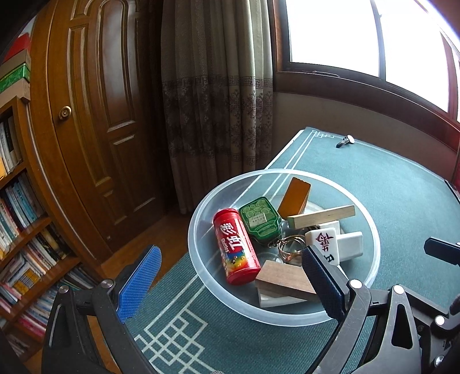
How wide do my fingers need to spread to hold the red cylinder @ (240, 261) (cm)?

Roughly 3.3cm.

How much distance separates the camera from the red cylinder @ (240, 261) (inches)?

Roughly 6.2in.

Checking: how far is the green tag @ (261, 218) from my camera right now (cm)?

Roughly 20.2cm.

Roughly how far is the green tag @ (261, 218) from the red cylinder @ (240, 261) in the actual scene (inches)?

Roughly 2.5in.

